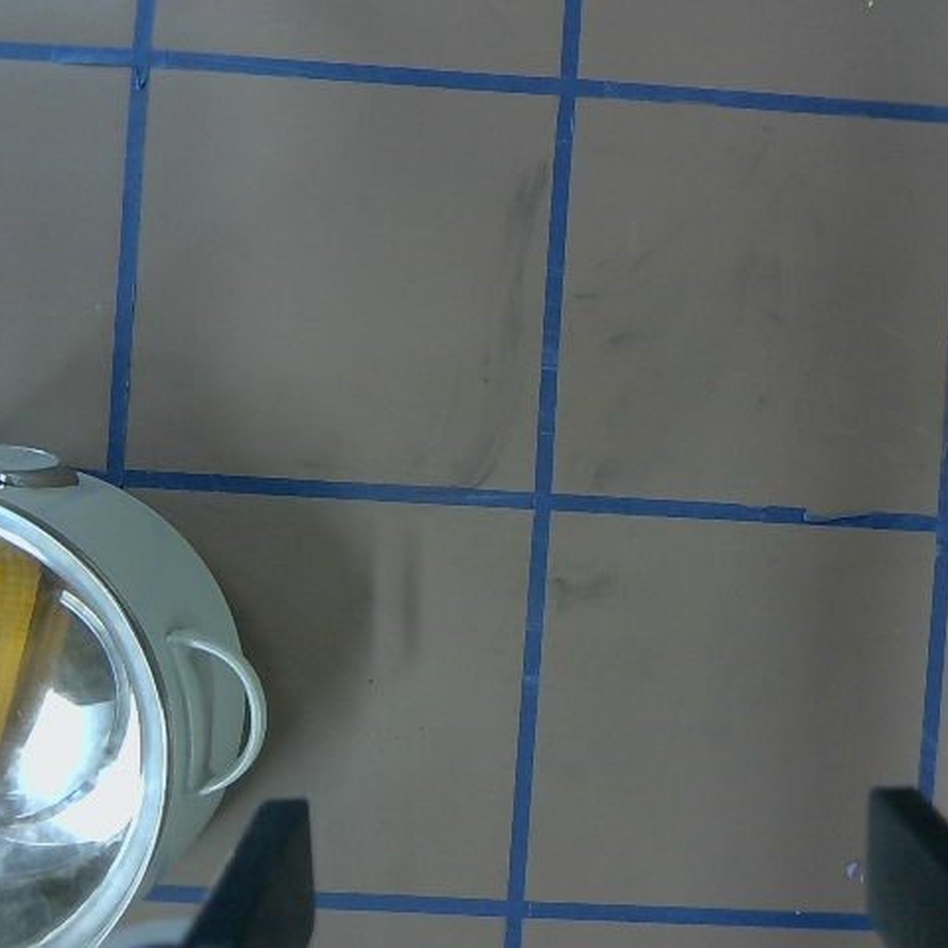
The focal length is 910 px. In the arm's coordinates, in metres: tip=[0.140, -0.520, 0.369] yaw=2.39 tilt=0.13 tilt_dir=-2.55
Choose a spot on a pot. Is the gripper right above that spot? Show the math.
Pot: pixel (145, 593)
Spot straight below the gripper: (521, 594)
Gap right in the image ≈ -0.174 m
Gap up in the image ≈ 0.015 m
Image right, in the arm's axes = (cos(yaw), sin(yaw)) = (cos(2.39), sin(2.39)) = (-0.731, 0.683)
Image up, in the arm's axes = (-sin(yaw), cos(yaw)) = (-0.683, -0.731)
Move = gap right × image right + gap up × image up = -0.174 × (-0.731, 0.683) + 0.015 × (-0.683, -0.731) = (0.117, -0.130) m
New position = tip + move = (0.140, -0.520) + (0.117, -0.130) = (0.257, -0.650) m
Length of the move = √(0.117² + (-0.130)²) = 0.175 m
Lined up (within 0.02 m)? 0.175 ≥ 0.02, so no
